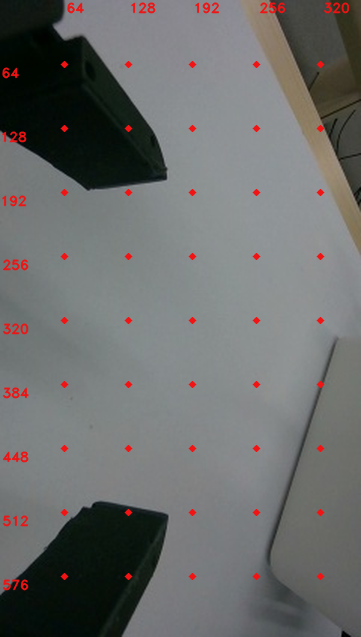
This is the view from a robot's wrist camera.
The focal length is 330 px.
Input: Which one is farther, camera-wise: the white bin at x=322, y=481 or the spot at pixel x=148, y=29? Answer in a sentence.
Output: When the white bin at x=322, y=481 and the spot at pixel x=148, y=29 are compared by camera distance, the farther is the white bin at x=322, y=481.
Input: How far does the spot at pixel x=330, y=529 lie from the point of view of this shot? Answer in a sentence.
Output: The camera sees the spot at pixel x=330, y=529 at a depth of 27.7 cm.
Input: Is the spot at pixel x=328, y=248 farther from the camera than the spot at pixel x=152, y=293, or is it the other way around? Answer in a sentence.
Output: For the spot at pixel x=328, y=248 versus the spot at pixel x=152, y=293, the deeper object is the spot at pixel x=328, y=248.
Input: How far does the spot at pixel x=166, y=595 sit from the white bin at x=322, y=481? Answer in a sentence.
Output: A string stretched from the white bin at x=322, y=481 to the spot at pixel x=166, y=595 would measure 16.7 cm.
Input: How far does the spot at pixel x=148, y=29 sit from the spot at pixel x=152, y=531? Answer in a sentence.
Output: Measured point to point, the spot at pixel x=152, y=531 and the spot at pixel x=148, y=29 are 27.5 cm apart.
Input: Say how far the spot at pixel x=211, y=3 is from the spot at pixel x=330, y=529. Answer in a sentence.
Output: From the spot at pixel x=211, y=3 to the spot at pixel x=330, y=529 it is 43.5 cm.
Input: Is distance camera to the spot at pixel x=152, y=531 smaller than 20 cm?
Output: yep
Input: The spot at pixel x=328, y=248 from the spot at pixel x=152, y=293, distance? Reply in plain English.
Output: Straight-line distance, the spot at pixel x=328, y=248 to the spot at pixel x=152, y=293: 26.7 cm.
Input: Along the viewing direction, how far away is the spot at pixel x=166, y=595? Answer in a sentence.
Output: The distance from the camera to the spot at pixel x=166, y=595 is 23.0 cm.
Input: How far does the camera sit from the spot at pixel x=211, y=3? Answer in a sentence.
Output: Along the camera's viewing axis, the spot at pixel x=211, y=3 is 24.8 cm out.
